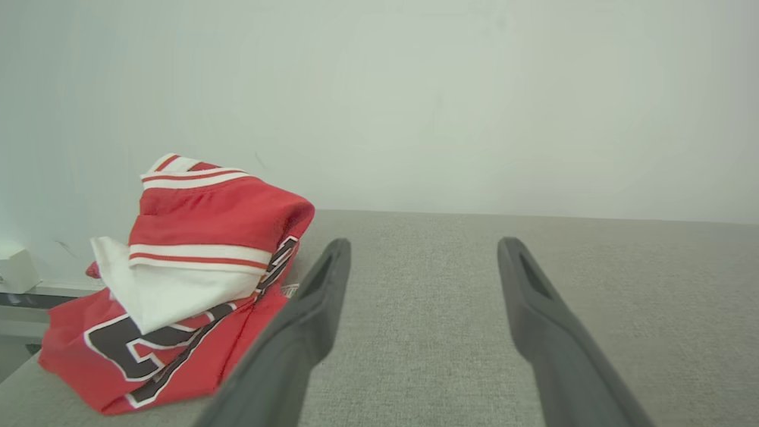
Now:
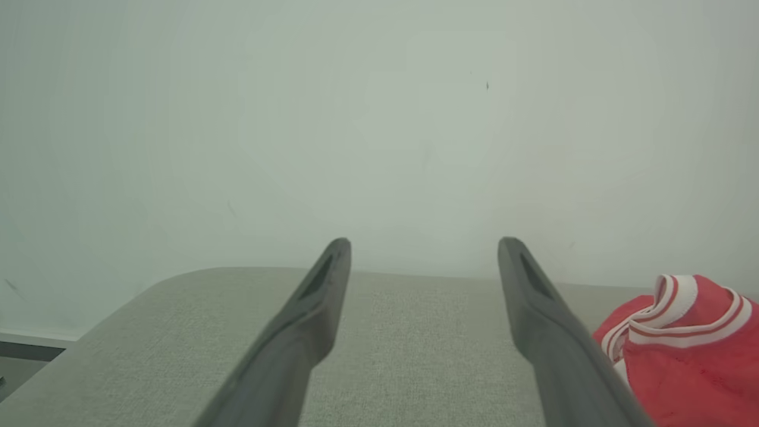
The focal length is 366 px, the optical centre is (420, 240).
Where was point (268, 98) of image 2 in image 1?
[287, 48]
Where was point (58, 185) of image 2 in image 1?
[97, 145]
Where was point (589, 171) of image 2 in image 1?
[606, 107]
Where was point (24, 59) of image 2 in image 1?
[55, 23]
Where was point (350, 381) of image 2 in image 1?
[382, 288]
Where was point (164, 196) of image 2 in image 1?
[195, 151]
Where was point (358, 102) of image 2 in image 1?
[375, 47]
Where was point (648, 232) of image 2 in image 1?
[666, 169]
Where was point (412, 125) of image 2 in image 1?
[429, 68]
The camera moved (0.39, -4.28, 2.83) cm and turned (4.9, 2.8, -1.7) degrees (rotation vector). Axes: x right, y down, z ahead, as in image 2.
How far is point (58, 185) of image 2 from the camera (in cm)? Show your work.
Match in image 1: (97, 145)
Lens distortion: too large to triangulate
Depth ≈ 59.9 cm
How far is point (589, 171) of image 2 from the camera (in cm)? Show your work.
Match in image 1: (606, 107)
Lens distortion: small
With the camera's turn undone = (606, 107) rotated by (-4.9, -2.8, 1.7) degrees = (583, 149)
Disparity in y = 149 − 171 = -22 px
Pixels from centre = 149 − 240 = -91 px
Depth = (focal length × move down − pixels from centre × move ahead) ÷ disparity = (366 × (-4.28) − (-91) × 2.83) ÷ (-22) = (-1566.48 − (-257.53)) ÷ (-22) = -1308.95 ÷ (-22) = 59.5 cm
